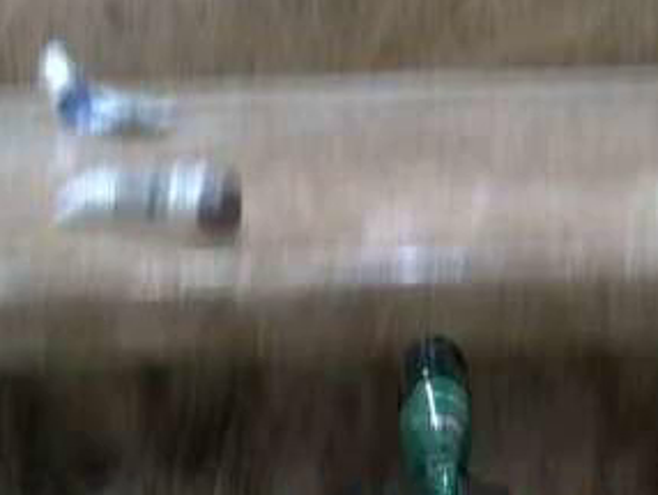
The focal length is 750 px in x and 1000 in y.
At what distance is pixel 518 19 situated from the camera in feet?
2.22

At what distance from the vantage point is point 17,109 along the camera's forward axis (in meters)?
0.70

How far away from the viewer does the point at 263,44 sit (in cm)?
71.3

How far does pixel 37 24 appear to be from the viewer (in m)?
0.73

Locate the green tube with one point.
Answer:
(429, 424)

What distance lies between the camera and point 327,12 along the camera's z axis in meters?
0.70
